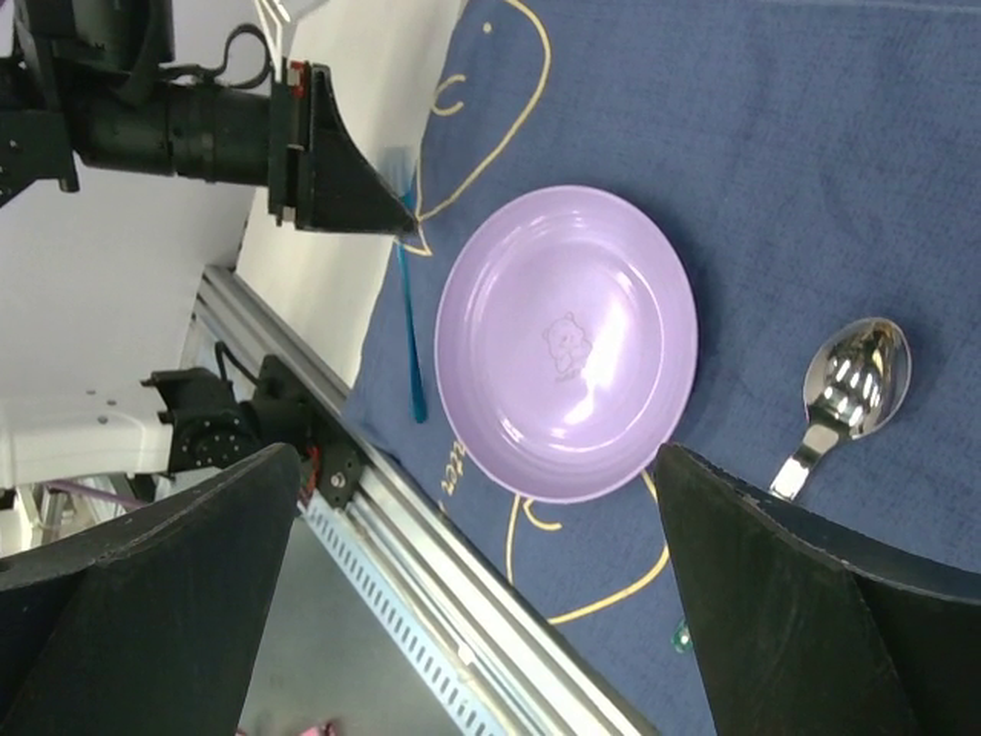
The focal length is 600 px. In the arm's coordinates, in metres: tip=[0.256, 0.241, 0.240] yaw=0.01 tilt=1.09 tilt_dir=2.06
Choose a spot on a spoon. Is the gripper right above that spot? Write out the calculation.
Spoon: pixel (856, 382)
Going straight down, the gripper lands at: (758, 423)
Offset right in the picture ≈ 0.049 m
Offset up in the picture ≈ 0.021 m
Picture right, in the arm's axes = (cos(yaw), sin(yaw)) = (cos(0.01), sin(0.01)) = (1.000, 0.010)
Picture up, in the arm's axes = (-sin(yaw), cos(yaw)) = (-0.010, 1.000)
Move = offset right * picture right + offset up * picture up = 0.049 * (1.000, 0.010) + 0.021 * (-0.010, 1.000) = (0.049, 0.021) m
Target = tip + move = (0.256, 0.241) + (0.049, 0.021) = (0.305, 0.262) m
Length of the move = sqrt(0.049^2 + 0.021^2) = 0.053 m
Lined up (within 0.02 m)? 0.053 >= 0.02, so no
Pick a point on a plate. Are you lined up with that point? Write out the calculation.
Plate: pixel (567, 325)
Going straight down, the gripper lands at: (758, 423)
Offset right in the picture ≈ -0.119 m
Offset up in the picture ≈ 0.059 m
Picture right, in the arm's axes = (cos(yaw), sin(yaw)) = (cos(0.01), sin(0.01)) = (1.000, 0.010)
Picture up, in the arm's axes = (-sin(yaw), cos(yaw)) = (-0.010, 1.000)
Move = offset right * picture right + offset up * picture up = -0.119 * (1.000, 0.010) + 0.059 * (-0.010, 1.000) = (-0.120, 0.058) m
Target = tip + move = (0.256, 0.241) + (-0.120, 0.058) = (0.136, 0.299) m
Length of the move = sqrt((-0.120)^2 + 0.058^2) = 0.133 m
Lined up (within 0.02 m)? 0.133 >= 0.02, so no
